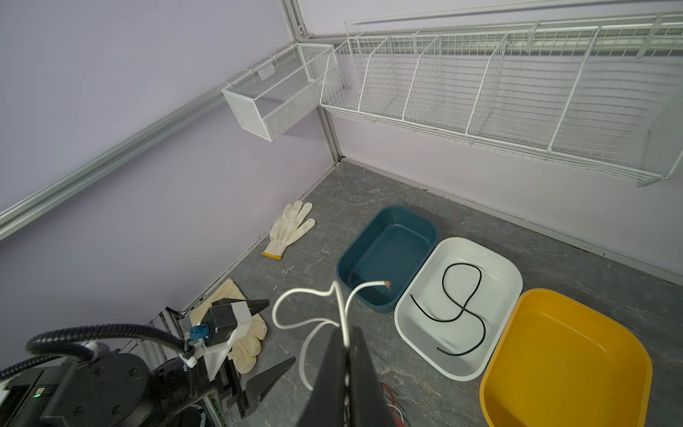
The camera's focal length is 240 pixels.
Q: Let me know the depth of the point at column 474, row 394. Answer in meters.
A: approx. 0.411 m
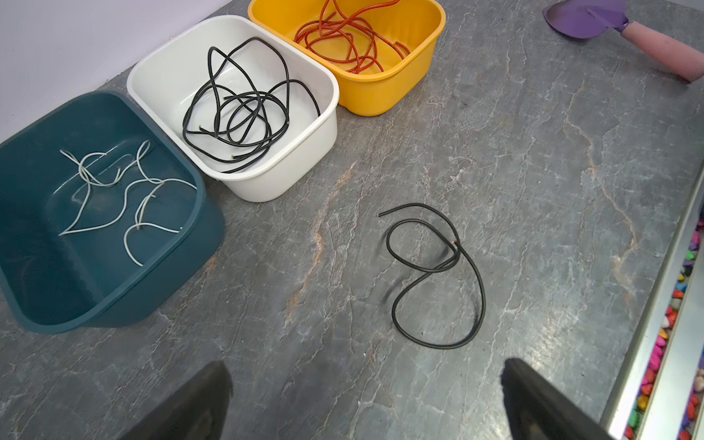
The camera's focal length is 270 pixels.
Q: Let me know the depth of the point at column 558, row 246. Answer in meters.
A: approx. 0.261 m
